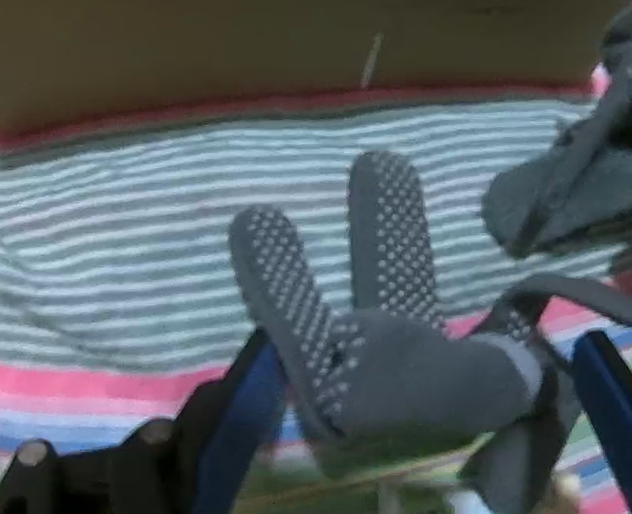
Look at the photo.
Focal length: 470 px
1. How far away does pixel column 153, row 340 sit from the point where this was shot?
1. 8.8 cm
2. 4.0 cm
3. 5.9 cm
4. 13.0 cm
4
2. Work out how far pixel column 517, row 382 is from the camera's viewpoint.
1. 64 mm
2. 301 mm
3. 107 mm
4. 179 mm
3
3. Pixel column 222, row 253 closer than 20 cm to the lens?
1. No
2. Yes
2
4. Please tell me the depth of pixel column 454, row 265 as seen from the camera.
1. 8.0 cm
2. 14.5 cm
2
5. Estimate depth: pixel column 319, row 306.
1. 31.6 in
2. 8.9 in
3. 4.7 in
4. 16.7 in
3
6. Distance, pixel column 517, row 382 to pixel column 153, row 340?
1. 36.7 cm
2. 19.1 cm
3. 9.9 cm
3
